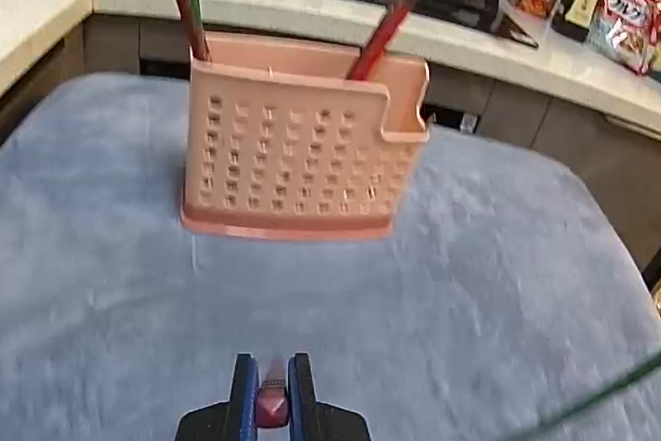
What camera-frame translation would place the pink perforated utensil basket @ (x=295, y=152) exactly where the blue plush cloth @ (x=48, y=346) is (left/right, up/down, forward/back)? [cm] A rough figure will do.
17 centimeters to the left, 13 centimeters down, 6 centimeters back
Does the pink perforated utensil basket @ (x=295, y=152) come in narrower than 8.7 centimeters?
no
